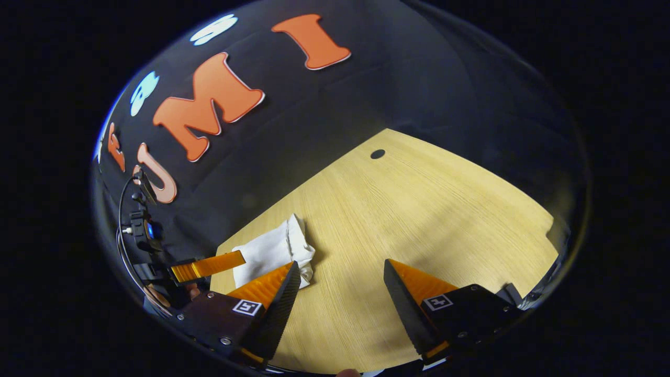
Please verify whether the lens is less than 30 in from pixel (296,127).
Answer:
Yep.
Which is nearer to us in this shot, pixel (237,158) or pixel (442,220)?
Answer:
Pixel (442,220).
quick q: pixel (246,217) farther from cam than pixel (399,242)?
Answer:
Yep.
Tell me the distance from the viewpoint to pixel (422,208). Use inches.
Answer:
12.2 in.
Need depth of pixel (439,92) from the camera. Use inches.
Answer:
17.1 in.
